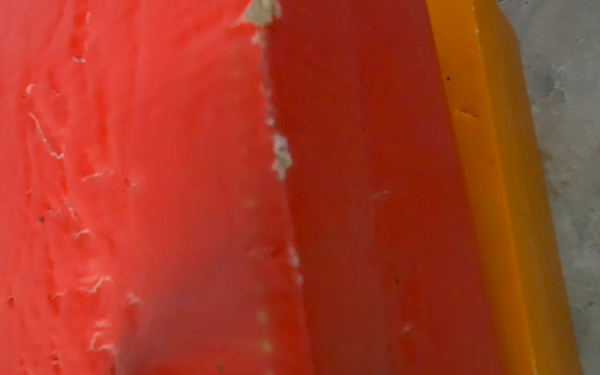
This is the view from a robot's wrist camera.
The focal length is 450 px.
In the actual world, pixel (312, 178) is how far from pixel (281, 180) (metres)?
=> 0.008
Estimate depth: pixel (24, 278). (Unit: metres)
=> 0.117
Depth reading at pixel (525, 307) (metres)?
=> 0.181
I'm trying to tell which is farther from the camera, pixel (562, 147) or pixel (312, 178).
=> pixel (562, 147)
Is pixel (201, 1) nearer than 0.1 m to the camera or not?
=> Yes
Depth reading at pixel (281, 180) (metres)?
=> 0.072
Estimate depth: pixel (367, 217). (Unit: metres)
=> 0.092
